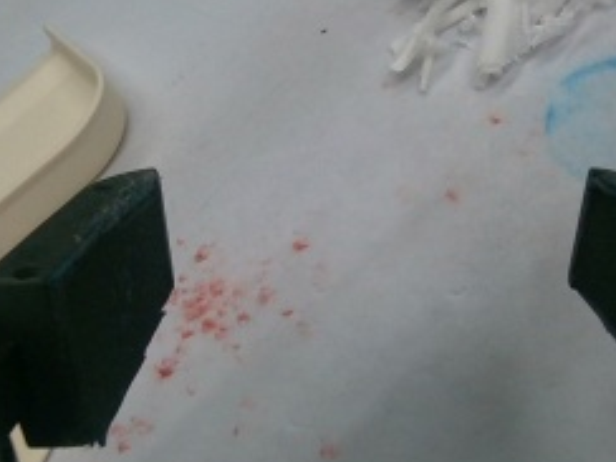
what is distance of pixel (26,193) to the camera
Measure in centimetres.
19.1 centimetres
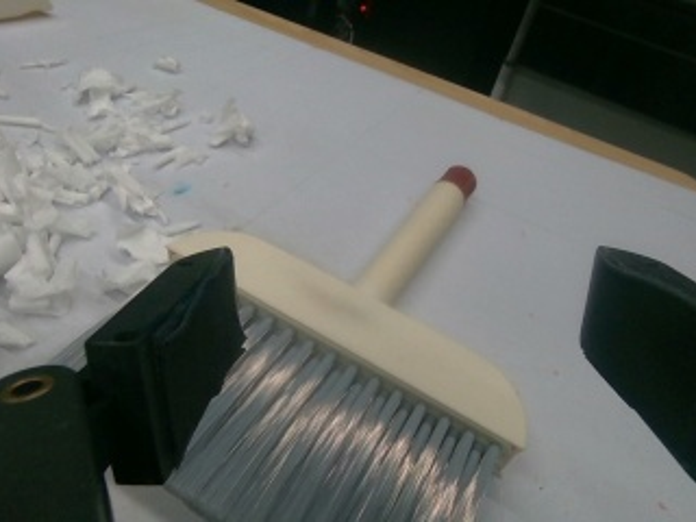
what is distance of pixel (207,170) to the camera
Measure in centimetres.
28.7 centimetres
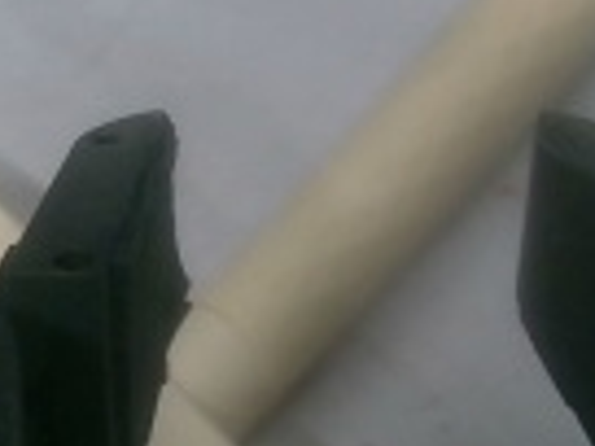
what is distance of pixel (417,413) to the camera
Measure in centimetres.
15.1 centimetres
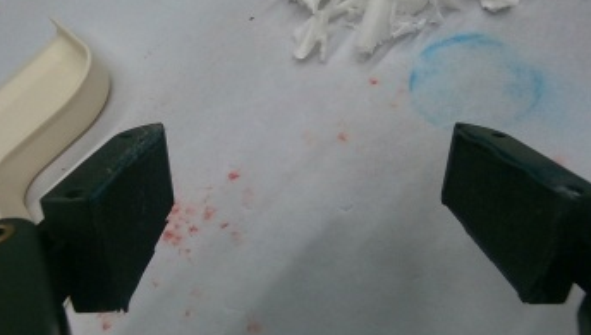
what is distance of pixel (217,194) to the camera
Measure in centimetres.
14.7 centimetres
